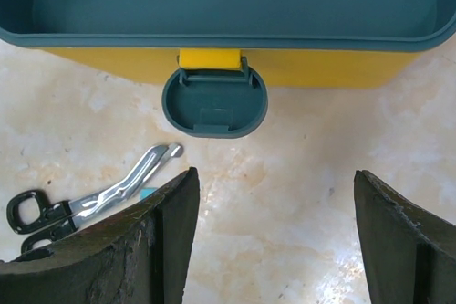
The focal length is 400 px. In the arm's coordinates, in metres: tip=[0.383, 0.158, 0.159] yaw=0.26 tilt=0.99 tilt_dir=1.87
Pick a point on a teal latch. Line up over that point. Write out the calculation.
Teal latch: pixel (214, 99)
Going straight down, the gripper lands at: (290, 176)
Error right in the image ≈ -0.031 m
Error up in the image ≈ 0.036 m
Image right, in the arm's axes = (cos(yaw), sin(yaw)) = (cos(0.26), sin(0.26)) = (0.966, 0.257)
Image up, in the arm's axes = (-sin(yaw), cos(yaw)) = (-0.257, 0.966)
Move = error right × image right + error up × image up = -0.031 × (0.966, 0.257) + 0.036 × (-0.257, 0.966) = (-0.039, 0.027) m
Target = tip + move = (0.383, 0.158) + (-0.039, 0.027) = (0.344, 0.185) m
Distance to move = √((-0.039)² + 0.027²) = 0.047 m
Already lined up (within 0.02 m)? 0.047 ≥ 0.02, so no
